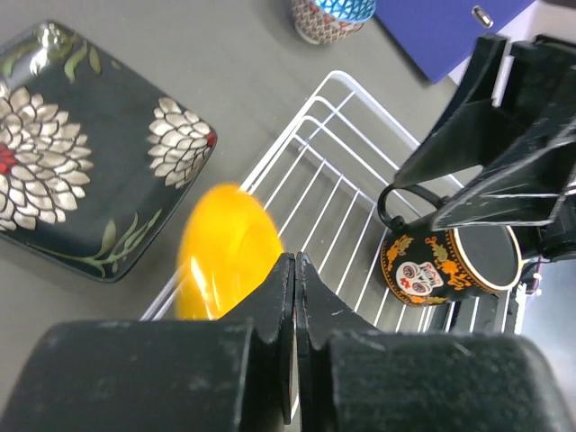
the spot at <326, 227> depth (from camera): 0.439 metres.
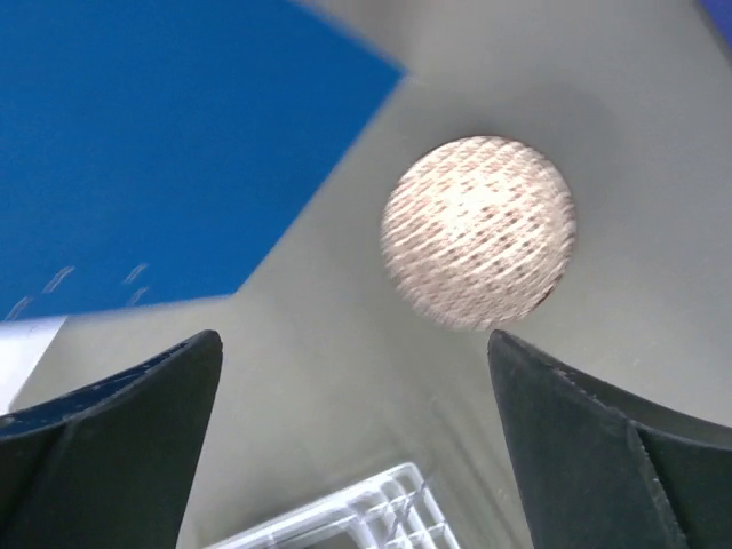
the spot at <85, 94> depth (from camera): 0.212 metres.
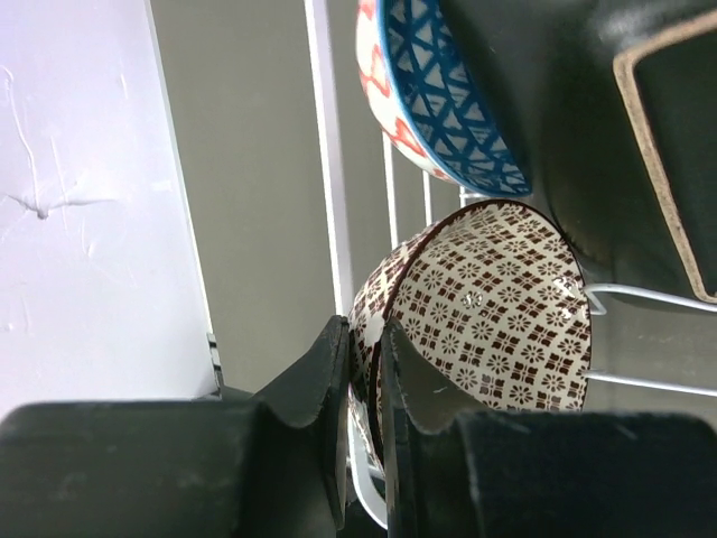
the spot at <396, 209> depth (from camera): 0.303 metres.
